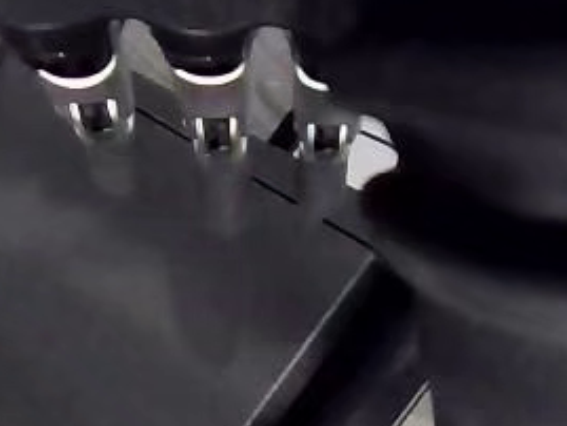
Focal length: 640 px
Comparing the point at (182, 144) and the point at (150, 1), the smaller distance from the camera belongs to the point at (150, 1).
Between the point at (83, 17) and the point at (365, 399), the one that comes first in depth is the point at (83, 17).
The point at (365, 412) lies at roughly 0.18 m from the camera.
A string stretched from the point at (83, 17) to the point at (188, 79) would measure 0.05 m.
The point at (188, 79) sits 0.13 m from the camera.
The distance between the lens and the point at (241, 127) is 0.16 m.
